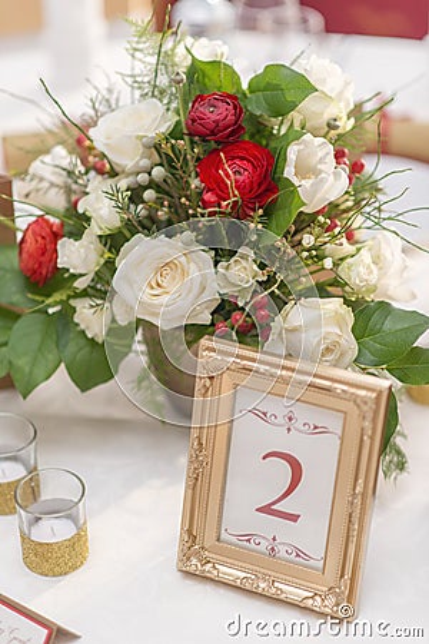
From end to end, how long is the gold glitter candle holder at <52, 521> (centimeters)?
I'd guess 7.0 cm.

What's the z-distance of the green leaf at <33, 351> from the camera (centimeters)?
That's 110.3 cm.

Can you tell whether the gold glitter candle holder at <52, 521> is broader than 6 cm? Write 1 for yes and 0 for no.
0

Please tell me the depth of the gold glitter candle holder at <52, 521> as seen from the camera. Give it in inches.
It's roughly 38.4 in from the lens.

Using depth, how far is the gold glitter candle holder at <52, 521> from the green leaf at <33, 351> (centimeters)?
Close to 17.0 cm.

